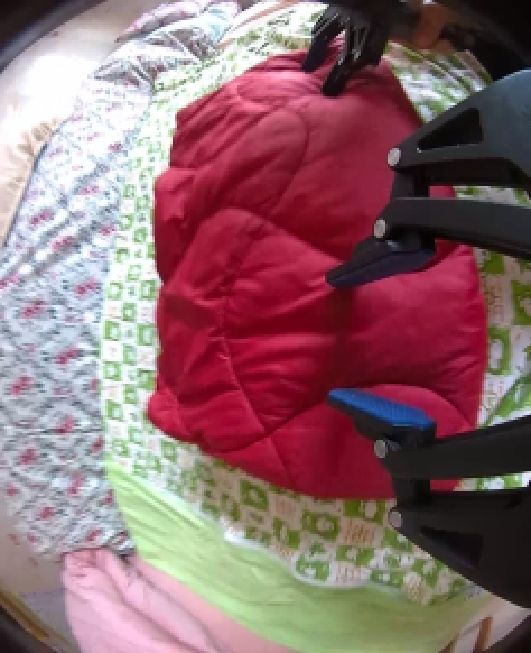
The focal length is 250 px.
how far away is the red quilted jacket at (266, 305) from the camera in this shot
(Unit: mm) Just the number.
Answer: 152
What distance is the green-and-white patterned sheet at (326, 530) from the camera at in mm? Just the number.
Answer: 207
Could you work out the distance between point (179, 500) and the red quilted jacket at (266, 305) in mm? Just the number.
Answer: 411
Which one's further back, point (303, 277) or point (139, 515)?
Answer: point (139, 515)
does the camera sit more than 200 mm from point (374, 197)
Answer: no
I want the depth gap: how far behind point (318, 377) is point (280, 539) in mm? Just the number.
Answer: 105
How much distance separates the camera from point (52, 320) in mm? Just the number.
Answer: 352
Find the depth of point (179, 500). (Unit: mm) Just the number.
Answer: 365
